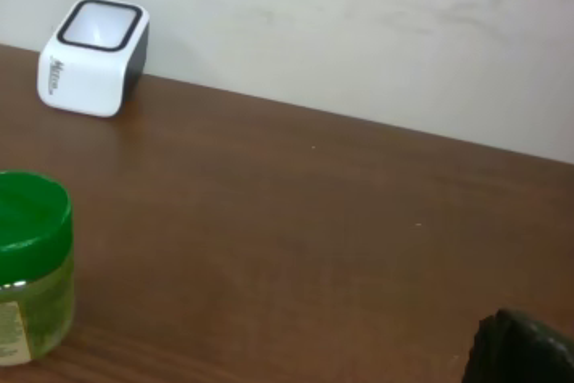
The green-lidded jar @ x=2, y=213 lies ahead of the gripper tips, along the gripper axis, by 14.8 cm.
To be in line with the green-lidded jar, the fingertips should slide 10.4 cm left.
